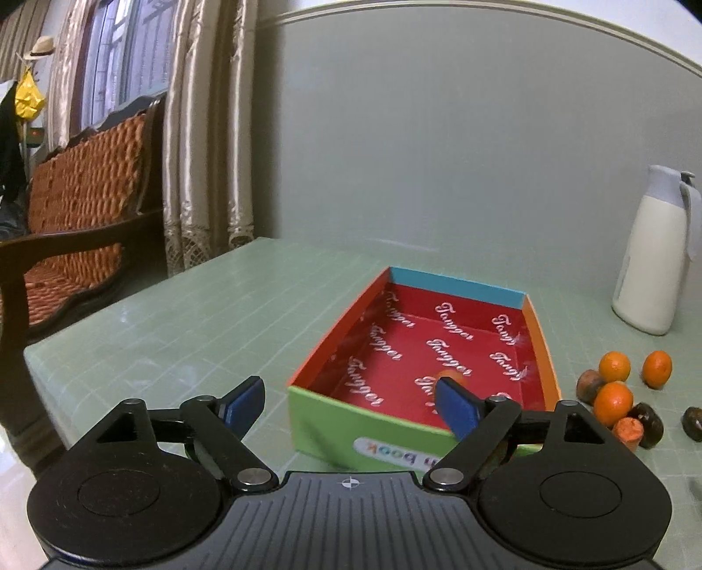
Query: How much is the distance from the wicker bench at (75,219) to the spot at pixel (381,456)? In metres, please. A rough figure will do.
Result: 1.23m
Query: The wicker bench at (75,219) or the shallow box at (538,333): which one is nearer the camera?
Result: the shallow box
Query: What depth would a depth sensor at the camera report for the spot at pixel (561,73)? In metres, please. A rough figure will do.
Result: 0.38m
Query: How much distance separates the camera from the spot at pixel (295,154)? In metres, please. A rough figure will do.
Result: 0.66m
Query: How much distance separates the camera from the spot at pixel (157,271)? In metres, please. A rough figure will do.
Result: 0.72m
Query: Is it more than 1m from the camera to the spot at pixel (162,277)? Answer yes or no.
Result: no
